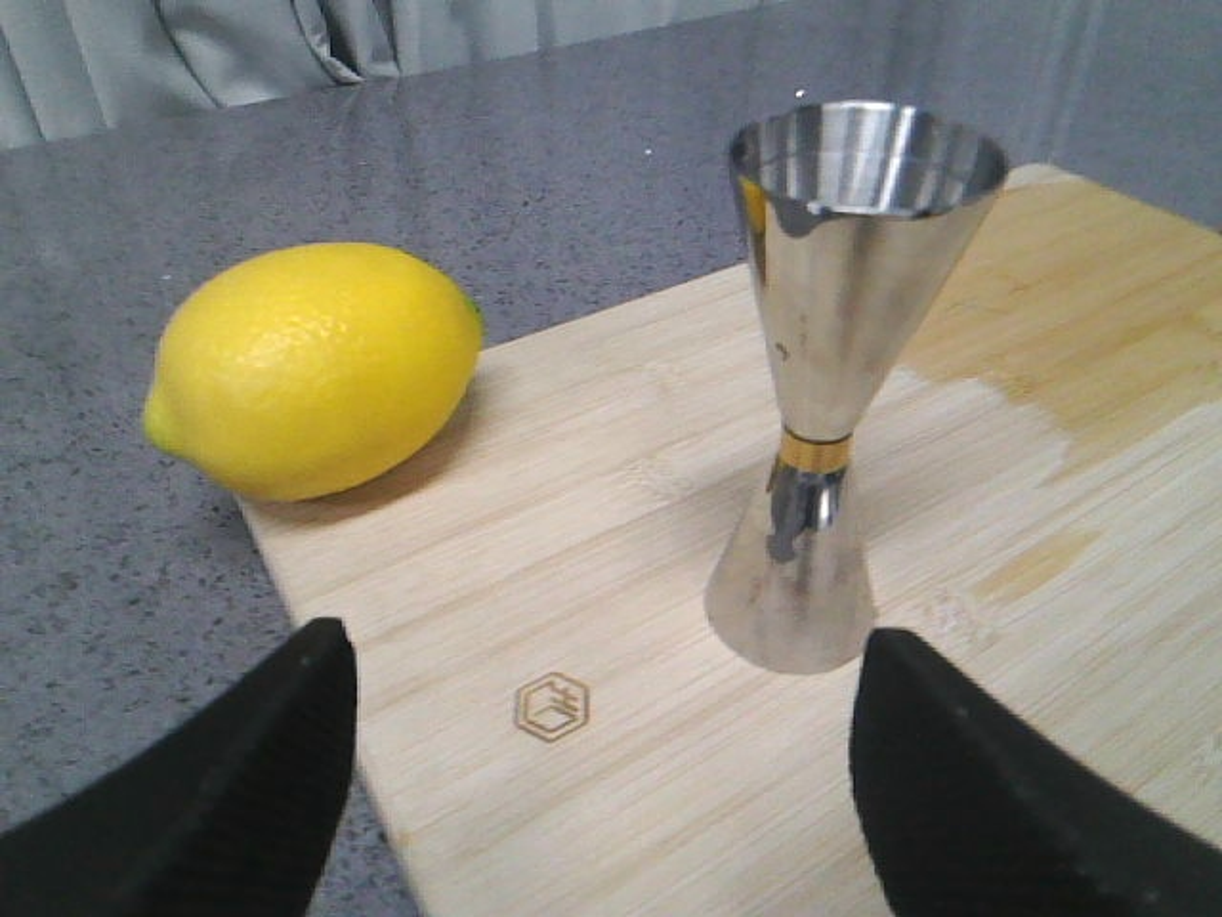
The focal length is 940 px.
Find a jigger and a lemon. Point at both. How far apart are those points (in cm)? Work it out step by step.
Jigger: at (829, 163), depth ≈ 17.4 cm
Lemon: at (316, 362), depth ≈ 23.0 cm
Difference in the image plane ≈ 11.7 cm
Depth difference = 23.0 − 17.4 = 5.6 cm
Total distance = √(difference in the image plane² + depth difference²) = √(11.7² + 5.6²) = 13.0 cm
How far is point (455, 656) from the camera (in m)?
0.223
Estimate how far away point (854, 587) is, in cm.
21.7
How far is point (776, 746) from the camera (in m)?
0.203
